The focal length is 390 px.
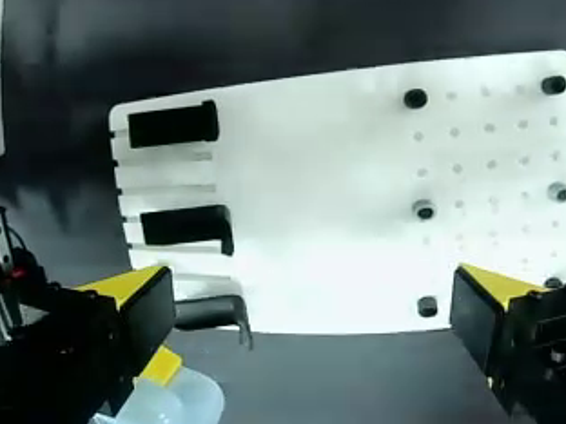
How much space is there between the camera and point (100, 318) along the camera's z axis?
8.4 cm

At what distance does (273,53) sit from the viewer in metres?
0.209

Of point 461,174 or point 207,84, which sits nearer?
point 461,174

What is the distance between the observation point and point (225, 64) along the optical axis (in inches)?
8.60

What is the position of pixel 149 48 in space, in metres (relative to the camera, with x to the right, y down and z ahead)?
(-0.092, -0.106, 0.230)

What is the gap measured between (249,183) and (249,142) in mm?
24

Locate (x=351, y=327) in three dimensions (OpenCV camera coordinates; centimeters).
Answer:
(4.1, 7.4, 23.2)

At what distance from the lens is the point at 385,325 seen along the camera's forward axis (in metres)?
0.226

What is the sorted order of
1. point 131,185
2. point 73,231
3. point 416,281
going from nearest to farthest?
1. point 416,281
2. point 131,185
3. point 73,231

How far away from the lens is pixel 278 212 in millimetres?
225

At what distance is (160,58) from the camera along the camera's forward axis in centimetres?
23.0

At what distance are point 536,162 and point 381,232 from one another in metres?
0.097

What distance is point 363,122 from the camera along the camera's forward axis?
199mm

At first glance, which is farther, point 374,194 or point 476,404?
point 476,404

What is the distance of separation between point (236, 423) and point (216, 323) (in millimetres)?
123

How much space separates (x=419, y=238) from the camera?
0.677 ft

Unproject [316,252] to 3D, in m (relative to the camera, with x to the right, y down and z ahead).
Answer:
(0.019, 0.024, 0.225)

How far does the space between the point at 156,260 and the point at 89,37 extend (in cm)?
17.2

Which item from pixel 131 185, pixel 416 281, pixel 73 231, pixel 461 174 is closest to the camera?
pixel 461 174

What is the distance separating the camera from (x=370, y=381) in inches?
9.65

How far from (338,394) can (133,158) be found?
0.216 meters

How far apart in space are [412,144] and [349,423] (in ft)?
0.698

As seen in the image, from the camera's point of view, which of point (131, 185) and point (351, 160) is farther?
point (131, 185)
